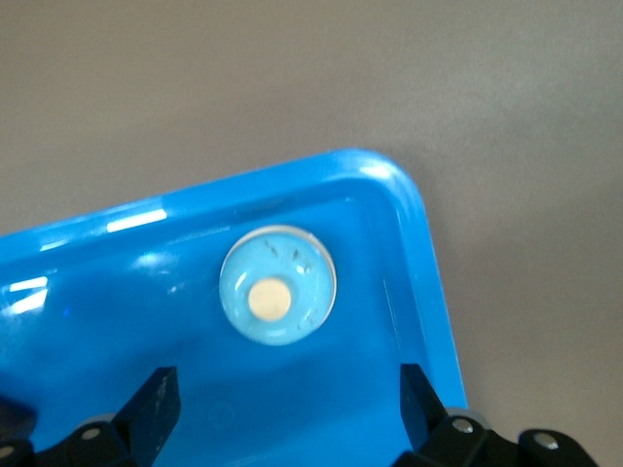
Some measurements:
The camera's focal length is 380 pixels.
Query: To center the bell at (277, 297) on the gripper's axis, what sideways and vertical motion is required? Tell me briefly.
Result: Shift 0.006 meters left and 0.029 meters up.
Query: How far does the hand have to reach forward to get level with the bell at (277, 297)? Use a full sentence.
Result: The remaining forward travel before the fingers are even with the bell at (277, 297) is 0.016 meters.
